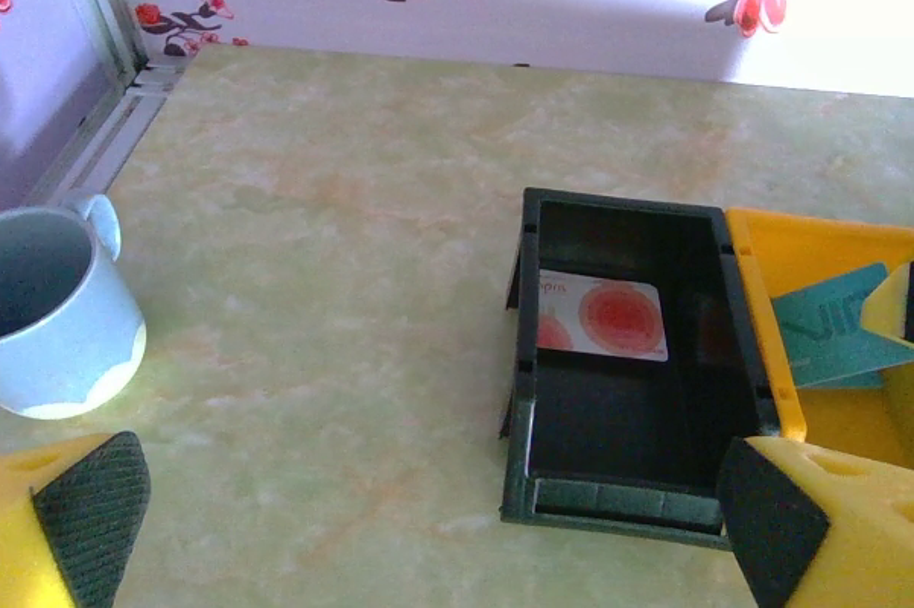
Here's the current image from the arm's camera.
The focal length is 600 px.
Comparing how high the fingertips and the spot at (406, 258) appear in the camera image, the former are lower.
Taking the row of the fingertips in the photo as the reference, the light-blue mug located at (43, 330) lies above it.
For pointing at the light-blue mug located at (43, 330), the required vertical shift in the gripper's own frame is down.
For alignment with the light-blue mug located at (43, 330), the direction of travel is left.
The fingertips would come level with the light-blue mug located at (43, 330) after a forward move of 15 cm.
